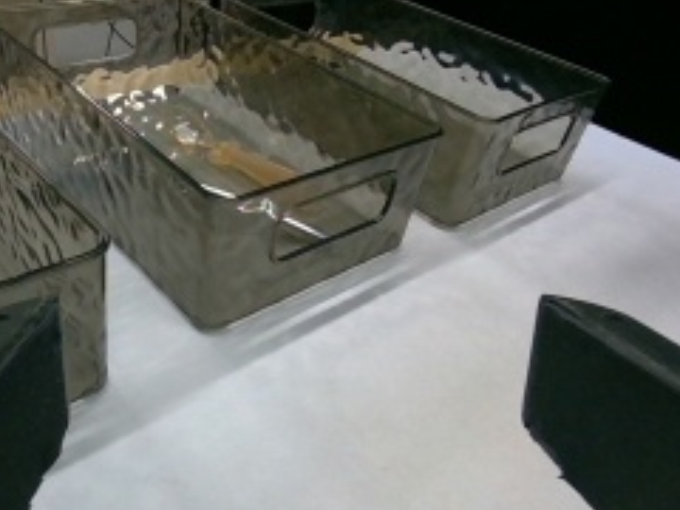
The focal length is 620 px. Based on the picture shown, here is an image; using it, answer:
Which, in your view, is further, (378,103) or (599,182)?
(599,182)

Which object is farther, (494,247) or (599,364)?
(494,247)

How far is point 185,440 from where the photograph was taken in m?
0.24

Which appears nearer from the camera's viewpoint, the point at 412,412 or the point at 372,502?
the point at 372,502

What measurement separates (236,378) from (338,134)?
0.598ft

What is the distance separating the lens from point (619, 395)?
0.267ft

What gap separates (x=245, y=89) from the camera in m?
0.45

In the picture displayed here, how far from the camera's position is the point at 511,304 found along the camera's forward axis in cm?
35.9

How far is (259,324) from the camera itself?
302 millimetres

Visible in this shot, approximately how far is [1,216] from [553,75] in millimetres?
398

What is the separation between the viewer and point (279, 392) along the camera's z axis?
0.888 ft

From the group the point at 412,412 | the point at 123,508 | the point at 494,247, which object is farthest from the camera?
the point at 494,247

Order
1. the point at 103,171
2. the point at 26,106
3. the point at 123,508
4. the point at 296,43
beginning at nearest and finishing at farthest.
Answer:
the point at 123,508, the point at 103,171, the point at 26,106, the point at 296,43

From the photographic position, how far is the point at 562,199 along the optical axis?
0.47 m

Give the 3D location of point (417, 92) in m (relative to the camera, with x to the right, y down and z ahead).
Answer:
(0.045, -0.098, 0.389)

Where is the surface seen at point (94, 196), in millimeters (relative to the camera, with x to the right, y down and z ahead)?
(-135, -32, 326)

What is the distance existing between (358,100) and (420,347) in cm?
15.1

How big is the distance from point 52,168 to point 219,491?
23.4 cm

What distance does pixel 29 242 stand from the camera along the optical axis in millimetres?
270

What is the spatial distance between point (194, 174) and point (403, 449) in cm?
23.0

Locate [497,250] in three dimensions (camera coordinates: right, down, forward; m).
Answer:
(0.096, -0.002, 0.401)

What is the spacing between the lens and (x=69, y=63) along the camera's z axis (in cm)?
43.2

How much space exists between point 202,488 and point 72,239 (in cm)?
10.9
